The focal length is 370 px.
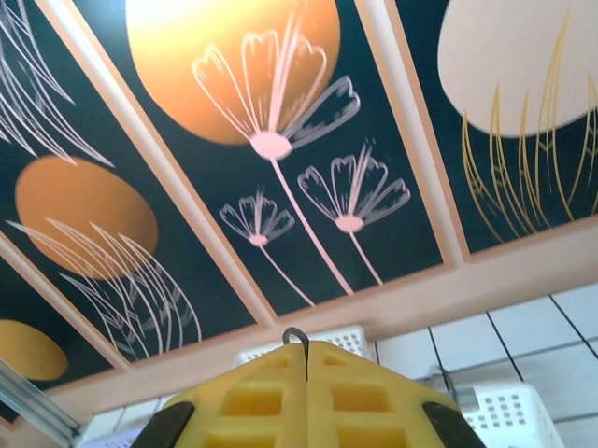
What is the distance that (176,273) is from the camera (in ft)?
2.112

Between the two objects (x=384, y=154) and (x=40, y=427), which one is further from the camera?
(x=40, y=427)

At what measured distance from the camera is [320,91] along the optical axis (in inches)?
18.95

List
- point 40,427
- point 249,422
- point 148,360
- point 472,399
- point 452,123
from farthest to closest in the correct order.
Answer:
point 40,427 → point 148,360 → point 452,123 → point 472,399 → point 249,422

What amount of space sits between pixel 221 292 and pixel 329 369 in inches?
24.01

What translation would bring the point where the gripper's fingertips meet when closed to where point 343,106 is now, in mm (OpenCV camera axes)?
(57, -195, 397)

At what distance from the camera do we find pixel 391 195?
550 mm

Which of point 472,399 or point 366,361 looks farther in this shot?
point 472,399

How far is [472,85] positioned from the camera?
0.468 meters

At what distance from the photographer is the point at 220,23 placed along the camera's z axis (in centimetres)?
44.6

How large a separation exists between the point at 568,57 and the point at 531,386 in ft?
1.305

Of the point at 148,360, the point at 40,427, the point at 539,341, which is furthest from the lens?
the point at 40,427

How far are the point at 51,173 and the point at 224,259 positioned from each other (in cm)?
29.4

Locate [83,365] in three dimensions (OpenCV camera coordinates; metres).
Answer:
(-0.461, 0.295, 0.783)

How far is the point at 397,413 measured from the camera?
2.41 inches

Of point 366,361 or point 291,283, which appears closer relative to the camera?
point 366,361

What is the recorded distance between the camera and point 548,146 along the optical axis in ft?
1.647

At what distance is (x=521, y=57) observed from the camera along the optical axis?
1.474 feet

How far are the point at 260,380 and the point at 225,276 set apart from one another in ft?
1.923

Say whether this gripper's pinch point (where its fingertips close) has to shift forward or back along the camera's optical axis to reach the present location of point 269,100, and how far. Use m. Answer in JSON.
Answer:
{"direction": "forward", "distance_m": 0.397}

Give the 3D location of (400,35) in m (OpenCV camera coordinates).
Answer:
(0.123, -0.234, 0.443)

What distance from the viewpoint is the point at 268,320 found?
68.9 centimetres

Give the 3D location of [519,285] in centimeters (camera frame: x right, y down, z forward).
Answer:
(37.3, 9.7, 61.7)

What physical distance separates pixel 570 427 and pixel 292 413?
548 millimetres

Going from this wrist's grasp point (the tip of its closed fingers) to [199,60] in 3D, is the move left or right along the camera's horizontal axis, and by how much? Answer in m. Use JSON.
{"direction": "left", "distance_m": 0.129}

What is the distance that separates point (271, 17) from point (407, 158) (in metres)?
0.256

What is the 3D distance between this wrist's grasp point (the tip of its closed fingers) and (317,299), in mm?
572
